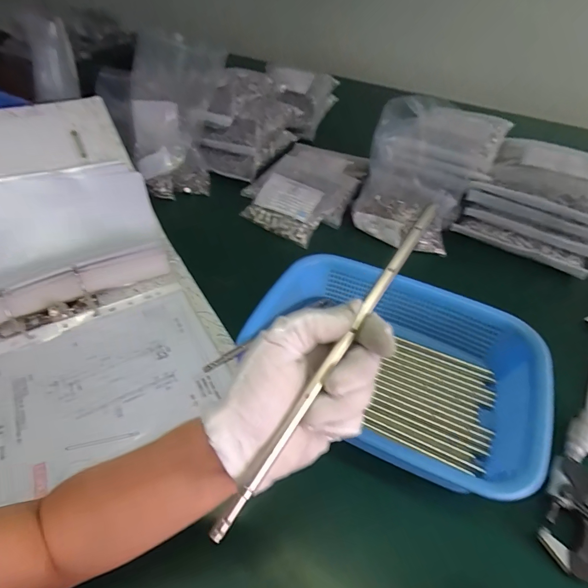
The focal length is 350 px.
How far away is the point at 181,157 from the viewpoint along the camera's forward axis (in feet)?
2.02

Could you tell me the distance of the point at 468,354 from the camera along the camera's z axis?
1.436 feet

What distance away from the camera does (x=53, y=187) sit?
490 mm

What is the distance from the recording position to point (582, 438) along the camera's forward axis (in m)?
0.37

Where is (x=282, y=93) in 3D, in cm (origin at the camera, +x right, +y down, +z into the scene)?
(-2.5, -38.7, 70.0)

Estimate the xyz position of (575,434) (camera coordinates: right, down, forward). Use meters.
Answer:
(0.285, 0.143, 0.369)

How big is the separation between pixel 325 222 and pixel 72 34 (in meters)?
0.75

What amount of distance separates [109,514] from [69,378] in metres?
0.22

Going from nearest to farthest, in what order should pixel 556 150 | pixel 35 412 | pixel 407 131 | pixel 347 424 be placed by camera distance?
pixel 347 424
pixel 35 412
pixel 407 131
pixel 556 150

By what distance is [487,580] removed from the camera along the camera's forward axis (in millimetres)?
308

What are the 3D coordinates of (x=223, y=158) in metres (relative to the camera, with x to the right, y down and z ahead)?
(-0.134, -0.255, 0.675)

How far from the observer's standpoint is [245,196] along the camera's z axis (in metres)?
0.64

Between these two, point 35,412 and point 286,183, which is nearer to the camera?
point 35,412

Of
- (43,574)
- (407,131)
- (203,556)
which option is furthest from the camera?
(407,131)

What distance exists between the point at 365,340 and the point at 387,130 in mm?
393

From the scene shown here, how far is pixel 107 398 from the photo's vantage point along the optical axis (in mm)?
374

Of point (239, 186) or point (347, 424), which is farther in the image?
point (239, 186)

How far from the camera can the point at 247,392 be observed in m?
0.18

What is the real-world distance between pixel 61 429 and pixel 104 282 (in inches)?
7.43

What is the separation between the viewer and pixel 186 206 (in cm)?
65.9

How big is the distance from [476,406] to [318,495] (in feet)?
0.65

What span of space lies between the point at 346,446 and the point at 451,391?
0.14m
